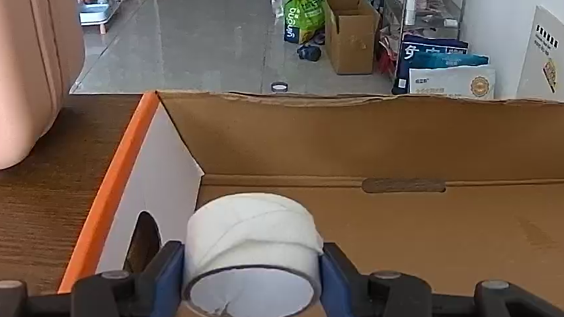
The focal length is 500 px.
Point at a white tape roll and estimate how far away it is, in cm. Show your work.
Position in the image: (254, 247)
Edges: (185, 255), (318, 260)
Apparent size = √((318 - 185)² + (260 - 255)²) = 133 px
Actual size ≈ 3.8 cm
Distance = focal length × actual size / apparent size = 500 × 3.8 / 133 = 14.3 cm
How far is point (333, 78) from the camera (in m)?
2.124
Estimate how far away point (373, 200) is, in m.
0.313
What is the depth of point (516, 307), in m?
0.085
